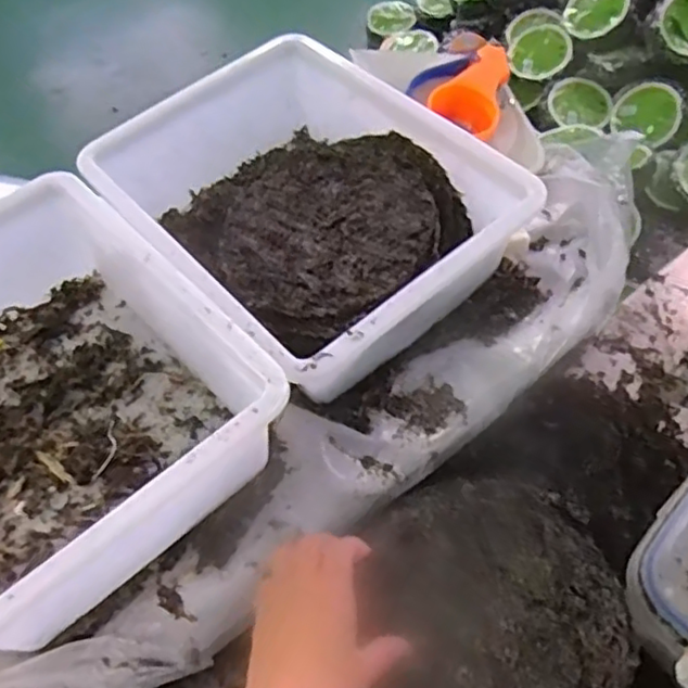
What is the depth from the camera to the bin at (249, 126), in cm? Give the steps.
Opposite edges: (204, 76), (448, 314)
Physical size parallel to the image plane ~ 32.8 cm
Size in pixels = sqrt((448 - 204)**2 + (314 - 76)**2) = 341 px
Focal length ~ 690 px
Depth = focal length * physical size / size in pixels = 690 * 32.8 / 341 = 66.4 cm
